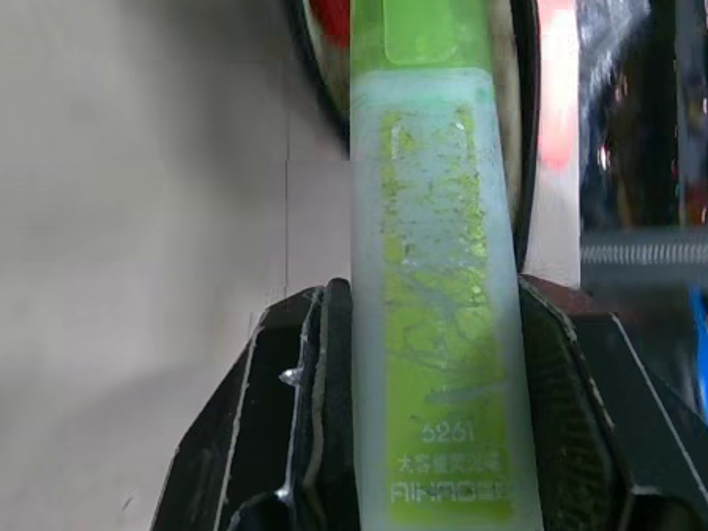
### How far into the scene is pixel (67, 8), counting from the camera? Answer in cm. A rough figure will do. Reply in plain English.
Along the camera's viewing axis, pixel (67, 8) is 14 cm out.

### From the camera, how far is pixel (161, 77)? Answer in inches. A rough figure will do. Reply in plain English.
Relative to the camera, pixel (161, 77) sits at a depth of 6 in.

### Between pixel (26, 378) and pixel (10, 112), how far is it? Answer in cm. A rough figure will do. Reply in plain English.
A straight line from pixel (10, 112) to pixel (26, 378) would be 6 cm long.

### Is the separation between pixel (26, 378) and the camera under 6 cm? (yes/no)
no

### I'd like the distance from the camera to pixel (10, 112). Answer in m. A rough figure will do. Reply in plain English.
The camera sees pixel (10, 112) at a depth of 0.13 m.

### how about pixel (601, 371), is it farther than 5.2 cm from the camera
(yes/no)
yes

